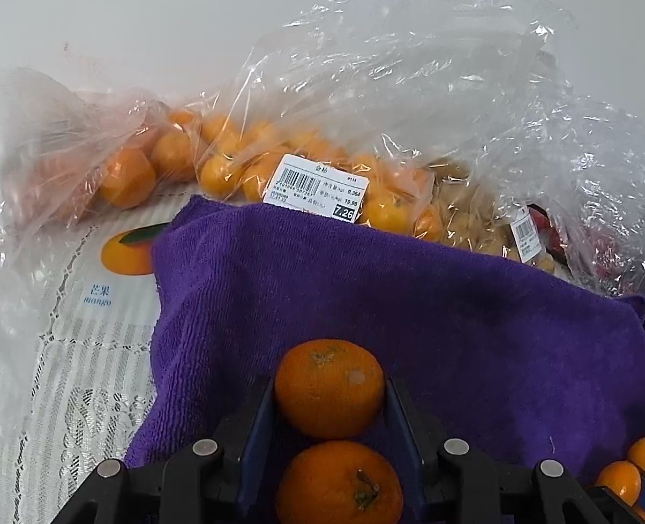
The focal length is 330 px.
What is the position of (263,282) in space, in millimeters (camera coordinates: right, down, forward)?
(-26, 9, 146)

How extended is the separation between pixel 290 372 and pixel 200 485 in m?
0.053

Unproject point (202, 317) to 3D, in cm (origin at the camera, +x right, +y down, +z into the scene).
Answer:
(-4.3, 2.0, 11.3)

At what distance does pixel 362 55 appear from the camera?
203mm

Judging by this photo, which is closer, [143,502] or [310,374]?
[143,502]

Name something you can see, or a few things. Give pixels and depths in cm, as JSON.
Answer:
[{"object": "purple towel", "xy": [442, 314], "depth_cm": 17.3}, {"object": "stem", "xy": [368, 495], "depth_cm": 7.8}, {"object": "dull orange mandarin", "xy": [328, 387], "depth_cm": 10.0}]

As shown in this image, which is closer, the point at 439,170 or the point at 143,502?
the point at 143,502

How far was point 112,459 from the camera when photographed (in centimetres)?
6.1

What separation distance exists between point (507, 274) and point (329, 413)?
0.451 feet

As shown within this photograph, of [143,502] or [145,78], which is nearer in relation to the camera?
[143,502]

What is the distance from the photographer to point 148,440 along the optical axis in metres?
0.081

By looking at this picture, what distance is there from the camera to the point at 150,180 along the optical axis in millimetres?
193

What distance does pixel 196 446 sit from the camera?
0.232 ft

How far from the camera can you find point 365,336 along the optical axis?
15.6 cm

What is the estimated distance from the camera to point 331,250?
15.8cm

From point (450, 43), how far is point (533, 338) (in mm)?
225

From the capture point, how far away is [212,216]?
153 mm

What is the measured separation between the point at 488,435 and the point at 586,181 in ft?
0.791
